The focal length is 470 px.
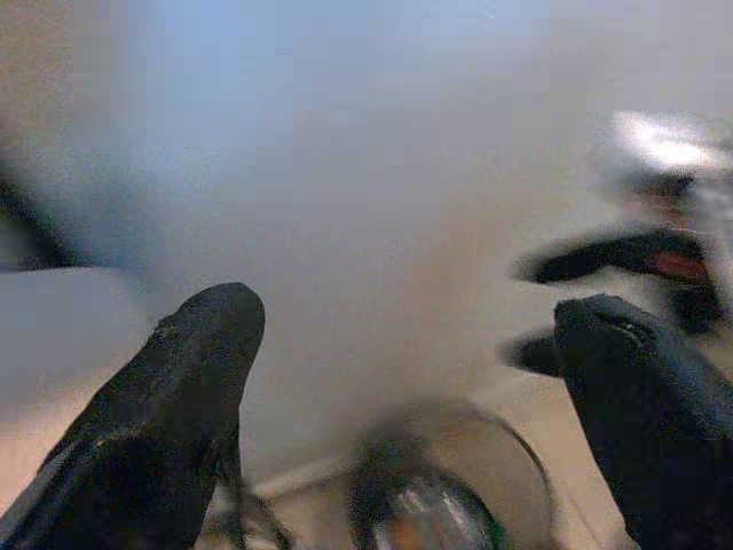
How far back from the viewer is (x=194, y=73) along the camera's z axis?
255 mm

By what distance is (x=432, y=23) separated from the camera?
27.9 cm

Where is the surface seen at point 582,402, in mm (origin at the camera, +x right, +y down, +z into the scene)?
(41, 23, 89)

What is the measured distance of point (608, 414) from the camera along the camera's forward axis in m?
0.08

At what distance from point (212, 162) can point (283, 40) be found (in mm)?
88

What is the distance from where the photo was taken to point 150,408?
0.06 m

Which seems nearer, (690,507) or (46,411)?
(690,507)

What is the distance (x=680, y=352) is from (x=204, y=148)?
28.1 centimetres

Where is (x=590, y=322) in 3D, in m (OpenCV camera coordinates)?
(0.042, 0.008, 0.088)

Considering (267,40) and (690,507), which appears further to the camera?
(267,40)

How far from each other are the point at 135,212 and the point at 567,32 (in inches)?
12.36

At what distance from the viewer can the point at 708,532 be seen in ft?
0.20

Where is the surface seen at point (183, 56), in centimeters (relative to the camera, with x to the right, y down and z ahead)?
(-9.8, -11.9, 24.6)

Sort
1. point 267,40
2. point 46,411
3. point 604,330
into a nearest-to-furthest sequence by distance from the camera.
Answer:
1. point 604,330
2. point 46,411
3. point 267,40

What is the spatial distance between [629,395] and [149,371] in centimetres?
7.4

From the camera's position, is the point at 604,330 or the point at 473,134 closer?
the point at 604,330

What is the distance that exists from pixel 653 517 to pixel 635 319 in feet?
0.10

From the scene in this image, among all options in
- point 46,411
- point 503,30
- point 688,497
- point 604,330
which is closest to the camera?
point 688,497

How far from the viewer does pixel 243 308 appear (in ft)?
0.30

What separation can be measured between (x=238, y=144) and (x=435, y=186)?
0.17 metres

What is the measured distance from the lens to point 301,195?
344 mm

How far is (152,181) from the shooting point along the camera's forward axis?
0.29m

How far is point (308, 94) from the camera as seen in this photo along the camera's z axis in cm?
28.7
